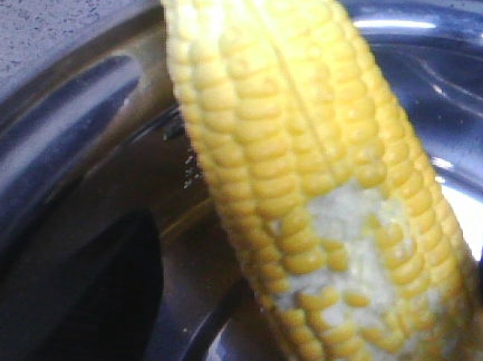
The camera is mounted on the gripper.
L/R offset to the cob seen at [356, 261]: right by 0.6 centimeters
